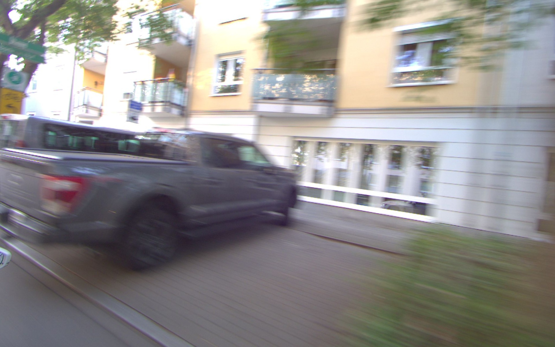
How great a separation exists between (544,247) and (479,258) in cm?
225

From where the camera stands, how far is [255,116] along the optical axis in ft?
33.9

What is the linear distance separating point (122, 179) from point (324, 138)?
672cm

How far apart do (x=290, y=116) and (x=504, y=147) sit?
5.71 meters

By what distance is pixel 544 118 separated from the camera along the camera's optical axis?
6.05 feet

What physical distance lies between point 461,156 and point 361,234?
3.11 metres

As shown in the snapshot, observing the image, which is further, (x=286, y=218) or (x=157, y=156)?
(x=286, y=218)

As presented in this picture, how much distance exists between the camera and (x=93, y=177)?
3109 mm

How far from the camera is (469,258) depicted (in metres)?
3.97

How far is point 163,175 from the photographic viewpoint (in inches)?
151

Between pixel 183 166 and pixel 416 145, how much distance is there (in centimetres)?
629

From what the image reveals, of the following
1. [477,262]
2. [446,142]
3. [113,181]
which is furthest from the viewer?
[446,142]

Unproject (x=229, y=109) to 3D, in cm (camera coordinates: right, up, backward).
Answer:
(-192, 268, -1102)

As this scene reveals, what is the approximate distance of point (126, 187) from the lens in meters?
3.40

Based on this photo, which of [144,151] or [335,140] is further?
[335,140]

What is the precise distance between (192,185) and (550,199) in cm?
386

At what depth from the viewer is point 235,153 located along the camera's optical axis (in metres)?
5.23

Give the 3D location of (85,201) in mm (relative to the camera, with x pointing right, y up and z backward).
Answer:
(-2061, -207, -3047)

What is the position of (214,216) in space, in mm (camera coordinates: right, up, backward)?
(-1052, -556, -4654)

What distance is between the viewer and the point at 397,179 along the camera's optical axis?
7971 mm

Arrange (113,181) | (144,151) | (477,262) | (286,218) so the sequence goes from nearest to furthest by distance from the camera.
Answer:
(113,181), (477,262), (144,151), (286,218)

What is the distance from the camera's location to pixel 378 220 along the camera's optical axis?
7961 millimetres

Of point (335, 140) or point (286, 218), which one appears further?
point (335, 140)
